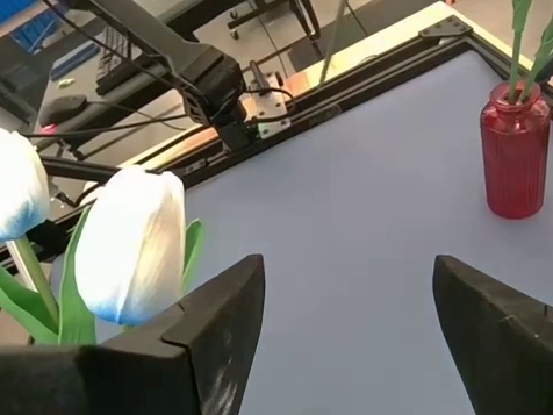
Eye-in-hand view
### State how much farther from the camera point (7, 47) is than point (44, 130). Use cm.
163.5

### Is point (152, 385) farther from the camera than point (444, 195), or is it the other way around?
point (444, 195)

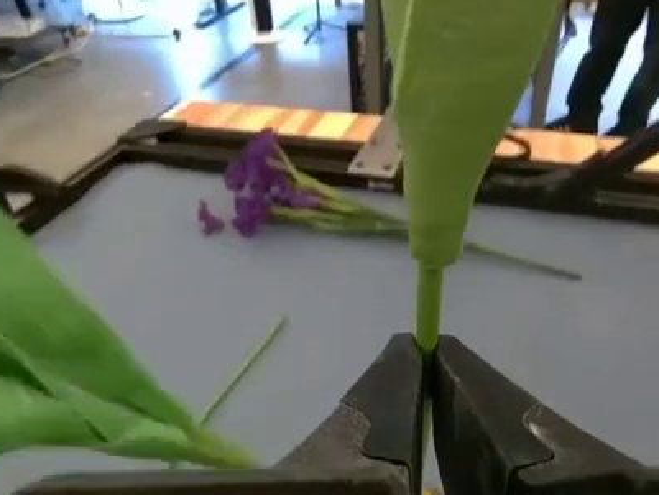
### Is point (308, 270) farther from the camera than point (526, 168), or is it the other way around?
point (526, 168)

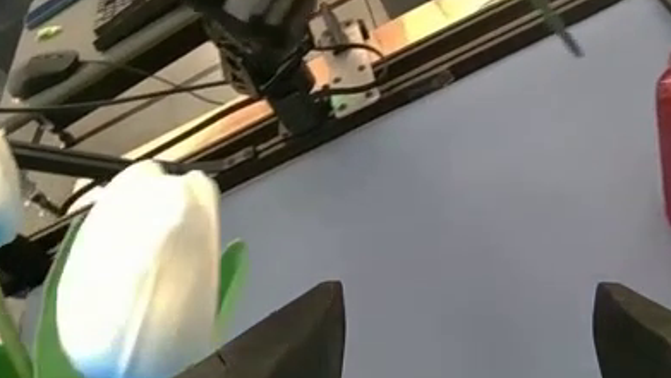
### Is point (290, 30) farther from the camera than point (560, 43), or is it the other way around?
point (560, 43)

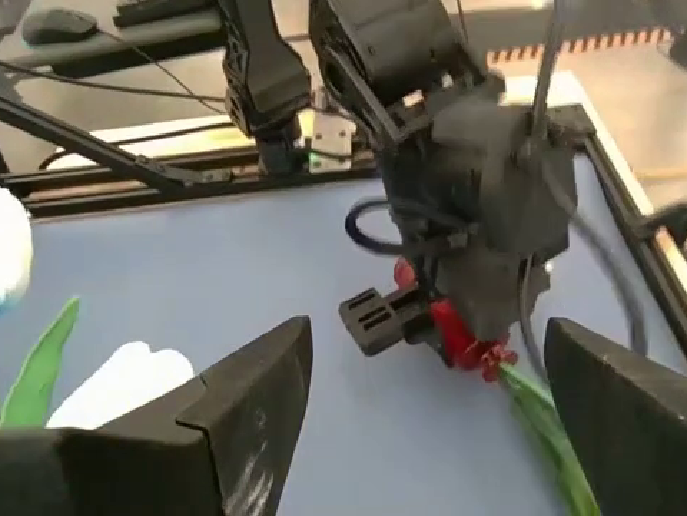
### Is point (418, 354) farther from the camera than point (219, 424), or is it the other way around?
point (418, 354)

